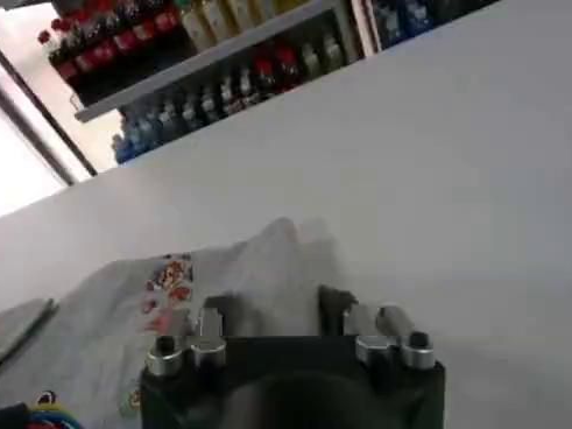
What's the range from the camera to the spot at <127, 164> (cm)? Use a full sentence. The spot at <127, 164> sits 51.2cm from the camera.
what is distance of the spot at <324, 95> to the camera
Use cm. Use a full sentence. Relative to the camera, the spot at <324, 95> sits at a depth of 44.9cm.
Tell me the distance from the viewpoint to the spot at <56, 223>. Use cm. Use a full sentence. The range from the camera to the spot at <56, 223> is 47.2cm.
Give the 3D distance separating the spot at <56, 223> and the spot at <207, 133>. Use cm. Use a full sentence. As the crow flies, the spot at <56, 223> to the spot at <207, 133> is 22.2cm.
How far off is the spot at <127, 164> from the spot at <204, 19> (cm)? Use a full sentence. Between the spot at <204, 19> and the spot at <127, 164>, the distance is 79.1cm.
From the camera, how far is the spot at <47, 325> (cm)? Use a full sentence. The spot at <47, 325> has a depth from the camera of 30.4cm.
